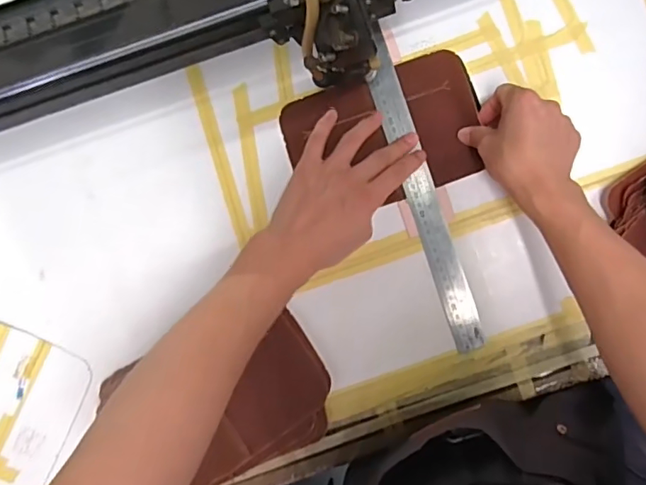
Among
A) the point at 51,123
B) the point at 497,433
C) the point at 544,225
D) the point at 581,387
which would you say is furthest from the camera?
the point at 51,123

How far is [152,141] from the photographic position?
57.3cm

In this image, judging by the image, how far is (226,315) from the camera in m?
0.405

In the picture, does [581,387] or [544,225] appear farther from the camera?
[581,387]

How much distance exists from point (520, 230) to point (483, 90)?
0.146 metres

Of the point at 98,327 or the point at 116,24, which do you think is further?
the point at 98,327

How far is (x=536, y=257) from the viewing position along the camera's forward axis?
50.6cm

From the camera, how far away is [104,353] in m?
0.591

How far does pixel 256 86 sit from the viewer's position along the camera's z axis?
21.48 inches

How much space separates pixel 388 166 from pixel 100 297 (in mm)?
326

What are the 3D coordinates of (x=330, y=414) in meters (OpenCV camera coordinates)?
(0.013, 0.170, 0.558)

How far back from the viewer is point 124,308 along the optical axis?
0.591 metres

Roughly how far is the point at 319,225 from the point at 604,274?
0.234m

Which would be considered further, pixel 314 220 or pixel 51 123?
pixel 51 123

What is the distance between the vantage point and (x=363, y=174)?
0.481m

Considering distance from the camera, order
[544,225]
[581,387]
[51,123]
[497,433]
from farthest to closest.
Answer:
1. [51,123]
2. [581,387]
3. [497,433]
4. [544,225]

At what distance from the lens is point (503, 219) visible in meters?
0.510

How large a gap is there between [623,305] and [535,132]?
6.17 inches

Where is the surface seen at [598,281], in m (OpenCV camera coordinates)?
(0.199, 0.028, 0.355)

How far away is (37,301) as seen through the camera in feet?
1.976

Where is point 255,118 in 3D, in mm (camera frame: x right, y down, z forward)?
(-65, -128, 550)

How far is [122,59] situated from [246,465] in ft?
1.285

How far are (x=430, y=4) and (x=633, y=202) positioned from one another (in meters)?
0.280
